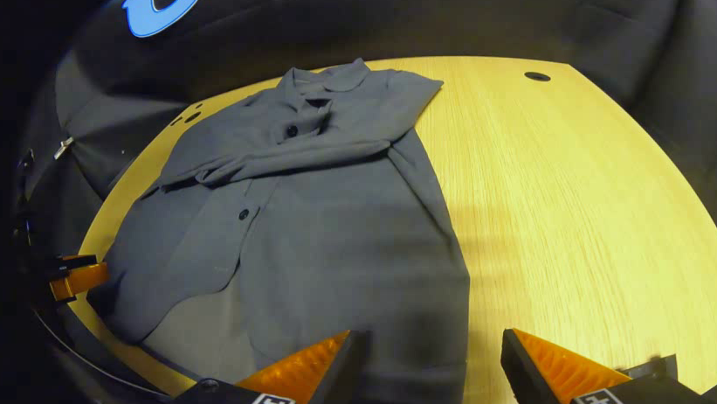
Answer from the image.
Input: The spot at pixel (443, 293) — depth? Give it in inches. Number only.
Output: 7.0
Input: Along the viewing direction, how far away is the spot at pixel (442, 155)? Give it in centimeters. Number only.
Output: 29.3
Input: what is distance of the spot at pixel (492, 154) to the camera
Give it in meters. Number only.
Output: 0.278
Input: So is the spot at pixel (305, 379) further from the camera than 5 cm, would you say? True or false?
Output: True.
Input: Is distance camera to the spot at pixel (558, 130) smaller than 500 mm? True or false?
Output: True.
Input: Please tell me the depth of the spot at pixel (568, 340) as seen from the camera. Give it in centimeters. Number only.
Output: 13.1
